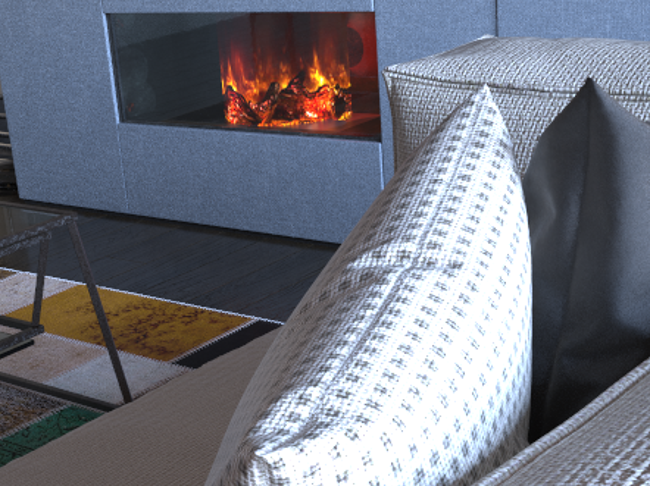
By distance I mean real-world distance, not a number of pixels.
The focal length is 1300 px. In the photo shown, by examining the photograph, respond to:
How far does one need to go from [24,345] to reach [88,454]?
92cm

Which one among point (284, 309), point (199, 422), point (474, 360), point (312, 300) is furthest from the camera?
point (284, 309)

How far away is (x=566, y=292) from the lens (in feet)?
3.10

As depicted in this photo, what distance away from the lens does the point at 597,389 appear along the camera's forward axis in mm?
934

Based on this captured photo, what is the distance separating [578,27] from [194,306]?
98 centimetres

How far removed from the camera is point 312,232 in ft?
10.8

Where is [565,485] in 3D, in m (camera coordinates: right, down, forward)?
(0.11, 0.11, 0.61)

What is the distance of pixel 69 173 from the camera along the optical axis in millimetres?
3795

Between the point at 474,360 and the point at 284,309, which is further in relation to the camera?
the point at 284,309

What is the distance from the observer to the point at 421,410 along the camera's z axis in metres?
0.68

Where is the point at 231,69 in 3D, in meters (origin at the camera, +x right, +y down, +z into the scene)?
(-0.24, -0.43, 3.33)

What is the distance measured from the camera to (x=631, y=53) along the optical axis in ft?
5.60

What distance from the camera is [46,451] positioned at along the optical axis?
1368mm

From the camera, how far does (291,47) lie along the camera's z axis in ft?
10.5

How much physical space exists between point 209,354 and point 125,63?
1.23 meters

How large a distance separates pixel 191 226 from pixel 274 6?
2.25 ft

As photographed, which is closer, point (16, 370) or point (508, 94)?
point (508, 94)

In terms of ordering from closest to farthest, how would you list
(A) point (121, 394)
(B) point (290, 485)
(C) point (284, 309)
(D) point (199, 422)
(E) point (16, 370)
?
(B) point (290, 485) → (D) point (199, 422) → (A) point (121, 394) → (E) point (16, 370) → (C) point (284, 309)

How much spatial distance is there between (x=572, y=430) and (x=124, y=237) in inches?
113

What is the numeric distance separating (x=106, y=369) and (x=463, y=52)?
1.06 meters

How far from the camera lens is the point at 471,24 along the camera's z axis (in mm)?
2866

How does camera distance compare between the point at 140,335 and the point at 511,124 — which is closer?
the point at 511,124

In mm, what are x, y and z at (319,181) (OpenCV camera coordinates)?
(-15, -149, 3229)
